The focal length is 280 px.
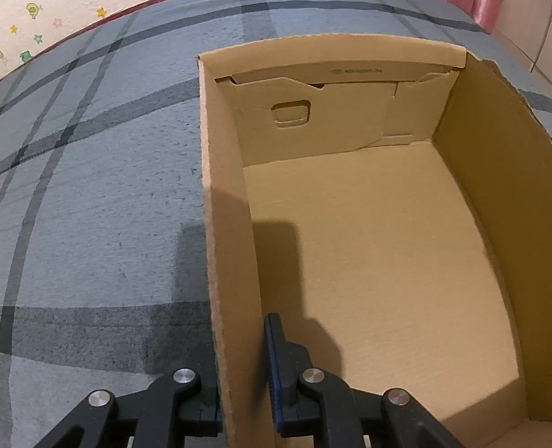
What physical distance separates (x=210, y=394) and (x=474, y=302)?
0.206 metres

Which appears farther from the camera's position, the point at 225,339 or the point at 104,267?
the point at 104,267

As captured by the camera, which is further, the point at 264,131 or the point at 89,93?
the point at 89,93

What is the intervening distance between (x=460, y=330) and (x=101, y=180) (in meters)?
0.365

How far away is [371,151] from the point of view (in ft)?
0.803

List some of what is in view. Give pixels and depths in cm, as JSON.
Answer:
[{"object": "open cardboard box", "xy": [377, 246], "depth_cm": 20.2}]

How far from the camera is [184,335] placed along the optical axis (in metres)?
0.178

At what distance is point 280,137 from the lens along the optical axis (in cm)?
22.2

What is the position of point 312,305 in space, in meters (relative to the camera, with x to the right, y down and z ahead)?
(0.026, 0.055, 0.184)

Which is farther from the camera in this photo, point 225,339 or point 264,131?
point 264,131

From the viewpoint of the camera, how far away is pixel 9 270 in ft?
0.680

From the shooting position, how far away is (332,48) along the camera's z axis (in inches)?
6.17

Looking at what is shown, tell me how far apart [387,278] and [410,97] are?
15.1 centimetres

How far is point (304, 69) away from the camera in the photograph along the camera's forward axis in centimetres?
16.9

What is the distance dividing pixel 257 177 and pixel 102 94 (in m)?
0.333

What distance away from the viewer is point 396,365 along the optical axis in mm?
159

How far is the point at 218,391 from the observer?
69 millimetres

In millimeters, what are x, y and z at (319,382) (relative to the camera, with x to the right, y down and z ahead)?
(14, 46, 72)
